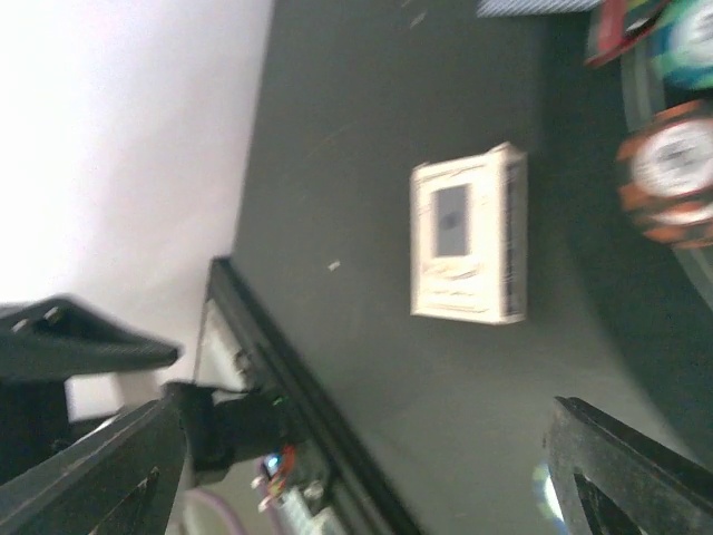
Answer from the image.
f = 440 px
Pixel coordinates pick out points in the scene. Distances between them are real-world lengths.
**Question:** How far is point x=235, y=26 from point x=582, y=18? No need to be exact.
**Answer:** 465 mm.

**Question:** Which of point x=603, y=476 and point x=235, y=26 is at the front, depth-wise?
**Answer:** Point x=603, y=476.

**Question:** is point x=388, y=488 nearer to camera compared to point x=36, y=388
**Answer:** No.

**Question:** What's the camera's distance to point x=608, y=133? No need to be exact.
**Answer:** 193 mm.

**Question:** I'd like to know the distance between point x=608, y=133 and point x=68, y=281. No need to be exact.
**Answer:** 635 mm.

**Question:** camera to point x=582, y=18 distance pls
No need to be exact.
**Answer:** 203 mm.

